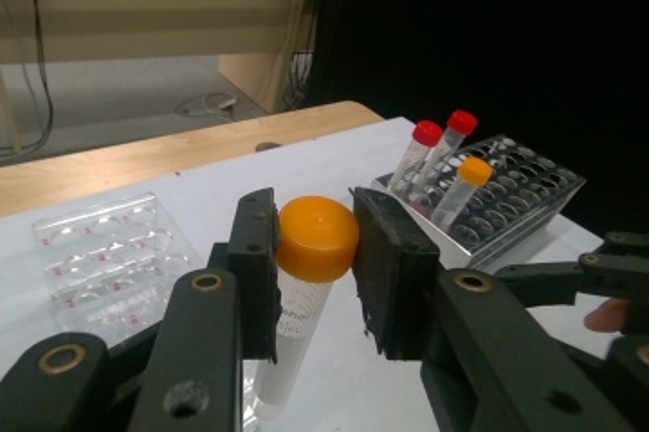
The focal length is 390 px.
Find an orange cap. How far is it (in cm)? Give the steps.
Location: (318, 222)
Edges: (318, 197), (318, 281)
Size in pixels = 281 - 197 = 84 px
Physical size ≈ 2.3 cm
Distance = focal length · physical size / size in pixels = 390 · 2.3 / 84 = 10.7 cm
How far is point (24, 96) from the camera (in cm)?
173.8
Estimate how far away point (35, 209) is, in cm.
34.2
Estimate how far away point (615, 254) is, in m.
0.196
